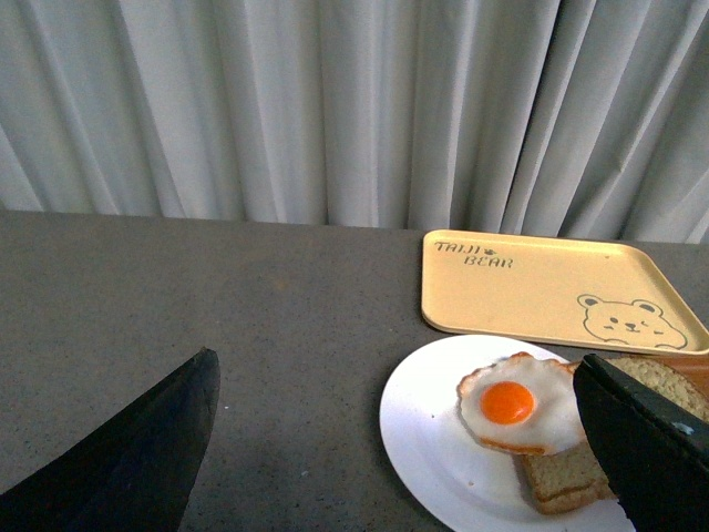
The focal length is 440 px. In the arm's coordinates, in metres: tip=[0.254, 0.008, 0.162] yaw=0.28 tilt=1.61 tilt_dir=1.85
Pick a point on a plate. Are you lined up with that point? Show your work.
Plate: at (427, 433)
Going straight down, the gripper lands: below the picture
Gap right in the picture ≈ 0.058 m
Gap up in the picture ≈ 0.181 m
Picture right, in the arm's axes = (cos(yaw), sin(yaw)) = (cos(0.28), sin(0.28)) = (0.961, 0.276)
Picture up, in the arm's axes = (-sin(yaw), cos(yaw)) = (-0.276, 0.961)
Move = gap right · picture right + gap up · picture up = 0.058 · (0.961, 0.276) + 0.181 · (-0.276, 0.961) = (0.006, 0.190) m
Goal = tip + move = (0.254, 0.008) + (0.006, 0.190) = (0.260, 0.198) m
Distance to move = √(0.006² + 0.190²) = 0.190 m
Lined up (within 0.02 m)? 0.190 ≥ 0.02, so no
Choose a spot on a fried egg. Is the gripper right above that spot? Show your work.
Fried egg: at (512, 402)
Going straight down, the gripper lands: below the picture
Gap right in the picture ≈ 0.125 m
Gap up in the picture ≈ 0.187 m
Picture right, in the arm's axes = (cos(yaw), sin(yaw)) = (cos(0.28), sin(0.28)) = (0.961, 0.276)
Picture up, in the arm's axes = (-sin(yaw), cos(yaw)) = (-0.276, 0.961)
Move = gap right · picture right + gap up · picture up = 0.125 · (0.961, 0.276) + 0.187 · (-0.276, 0.961) = (0.069, 0.214) m
Goal = tip + move = (0.254, 0.008) + (0.069, 0.214) = (0.323, 0.222) m
Distance to move = √(0.069² + 0.214²) = 0.225 m
Lined up (within 0.02 m)? 0.225 ≥ 0.02, so no
